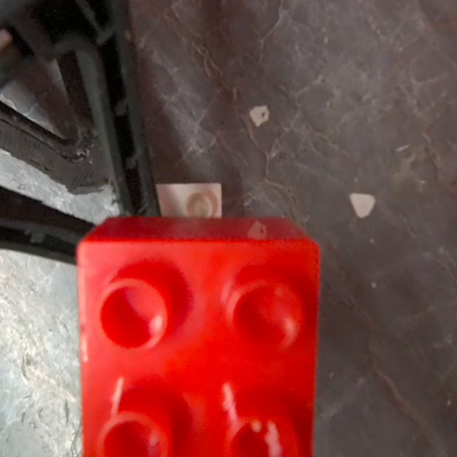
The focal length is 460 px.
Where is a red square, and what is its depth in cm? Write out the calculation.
Location: (200, 292)
Opposite edges: (80, 351), (316, 351)
Size in the image = 316 - 80 = 236 px
Physical size ≈ 3.1 cm
Depth = focal length · physical size / size in the image = 460 · 3.1 / 236 = 6.0 cm
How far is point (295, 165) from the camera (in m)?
0.171
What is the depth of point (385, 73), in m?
0.171
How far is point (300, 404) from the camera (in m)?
0.062
